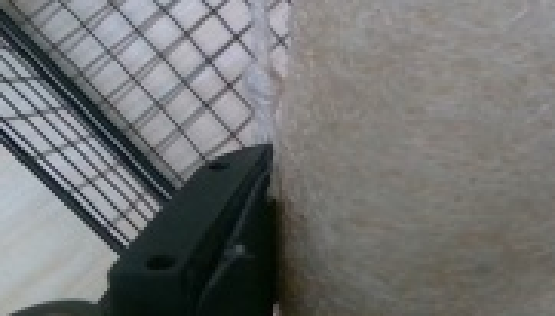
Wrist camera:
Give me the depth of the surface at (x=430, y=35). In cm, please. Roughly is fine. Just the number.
6
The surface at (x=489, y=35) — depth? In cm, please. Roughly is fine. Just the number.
6
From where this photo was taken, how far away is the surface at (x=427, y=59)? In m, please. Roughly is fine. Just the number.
0.06
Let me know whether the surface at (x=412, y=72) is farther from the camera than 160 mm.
no
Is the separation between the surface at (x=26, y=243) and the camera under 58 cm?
yes
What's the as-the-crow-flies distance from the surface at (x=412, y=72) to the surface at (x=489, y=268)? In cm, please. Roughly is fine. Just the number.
2
